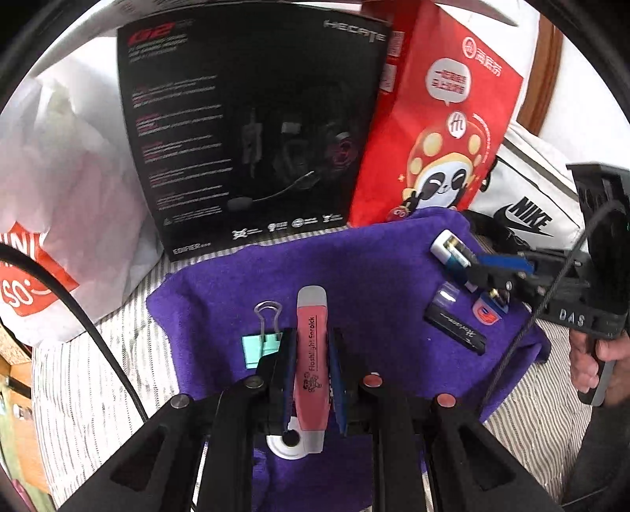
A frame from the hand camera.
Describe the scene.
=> A black gripper is over a purple cloth holding a few small items, including a pink stick and a teal clip. Behind the cloth are a black headset box, a red package with a cartoon character, a white Nike bag and a white plastic bag. A hand holds another black device on the right.
How much distance separates the camera from the point at x=122, y=381? Use cm.
=> Approx. 14.6 cm
Would you say the purple towel seen at x=374, y=276 or the point at x=145, y=378 is farther from the camera?
=> The purple towel seen at x=374, y=276
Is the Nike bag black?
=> No, the Nike bag is white.
Next, the distance between the purple towel seen at x=374, y=276 and the point at x=122, y=381. Use cm.
=> Approx. 26.2 cm
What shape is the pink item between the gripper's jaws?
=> long, flat stick
Give me the range from the camera to the point at x=219, y=169. Use cm.
=> Approx. 17.3 cm
